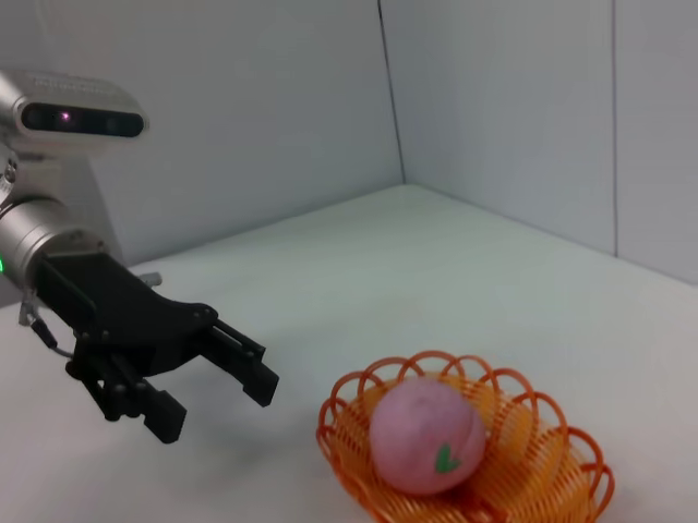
Question: Which is further off, pixel 119,22 or pixel 632,415?
Answer: Pixel 119,22.

Question: how far away is pixel 261,264 from pixel 212,98
Answer: About 22.4 centimeters.

Question: What's the camera depth reading for pixel 495,329?
Answer: About 55.5 centimeters.

Question: distance camera pixel 452,315
Answer: About 59.2 centimeters.

Question: Pixel 212,98 — depth?
Answer: About 83.3 centimeters.

